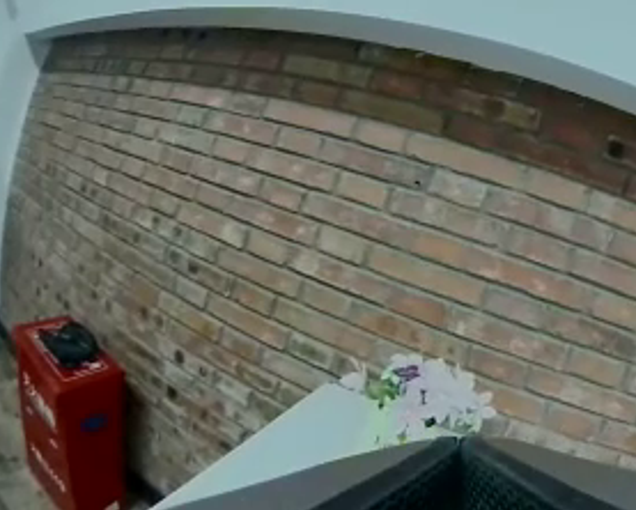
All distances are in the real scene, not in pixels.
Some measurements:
The spot at <175, 384> lies at a distance from the spot at <306, 102> of about 77.7 cm.
Of the two, the spot at <565, 242> and the spot at <306, 102>, the one nearest the camera is the spot at <565, 242>.
Comparing the spot at <471, 19> with the spot at <175, 384>, the object at greater depth is the spot at <175, 384>.
Between the spot at <210, 76> and the spot at <588, 212>, the one lying at greater depth is the spot at <210, 76>.
